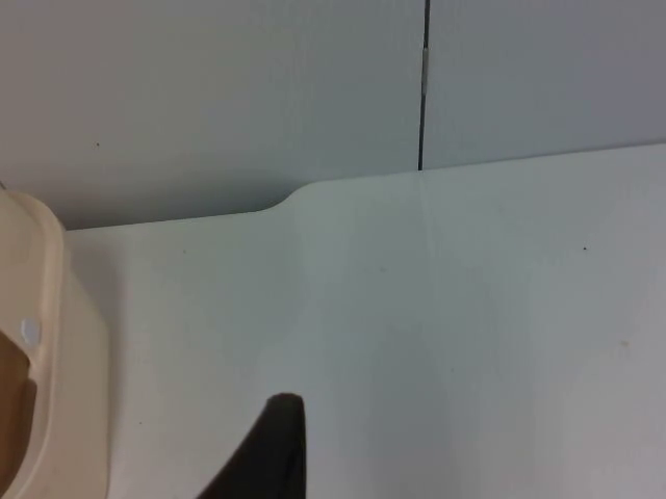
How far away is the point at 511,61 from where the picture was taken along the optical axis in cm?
50.5

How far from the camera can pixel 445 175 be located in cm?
62.1

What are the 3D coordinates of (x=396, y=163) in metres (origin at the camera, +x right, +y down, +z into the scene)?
(0.063, -0.101, 0.612)

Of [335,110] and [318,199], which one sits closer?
[335,110]

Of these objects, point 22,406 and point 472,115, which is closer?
point 22,406

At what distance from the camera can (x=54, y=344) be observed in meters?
0.403

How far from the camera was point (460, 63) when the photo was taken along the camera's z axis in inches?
19.78

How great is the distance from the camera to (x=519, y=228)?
576 mm

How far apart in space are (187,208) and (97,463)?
27.9 centimetres

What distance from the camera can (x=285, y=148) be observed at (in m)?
0.581

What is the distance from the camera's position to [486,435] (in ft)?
1.552

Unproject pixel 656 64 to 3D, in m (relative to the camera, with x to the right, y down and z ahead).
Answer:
(0.263, -0.165, 0.519)

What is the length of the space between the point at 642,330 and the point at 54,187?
53.6 cm

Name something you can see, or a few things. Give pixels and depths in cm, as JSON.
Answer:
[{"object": "grey partition wall", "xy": [261, 94], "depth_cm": 51.7}]

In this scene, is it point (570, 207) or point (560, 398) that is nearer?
point (560, 398)

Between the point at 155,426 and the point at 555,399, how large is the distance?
0.309 metres

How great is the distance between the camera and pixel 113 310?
570mm

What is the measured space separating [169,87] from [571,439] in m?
0.407
